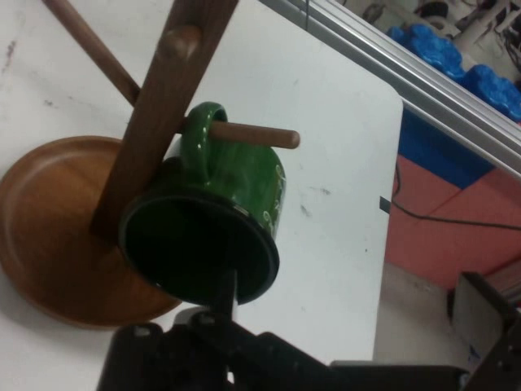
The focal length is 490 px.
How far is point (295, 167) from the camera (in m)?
0.504
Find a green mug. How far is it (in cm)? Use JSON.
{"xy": [245, 183], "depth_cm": 27.3}
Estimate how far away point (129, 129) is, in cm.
26.1
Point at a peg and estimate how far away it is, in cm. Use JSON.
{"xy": [251, 133], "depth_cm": 25.2}
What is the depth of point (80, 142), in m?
0.380
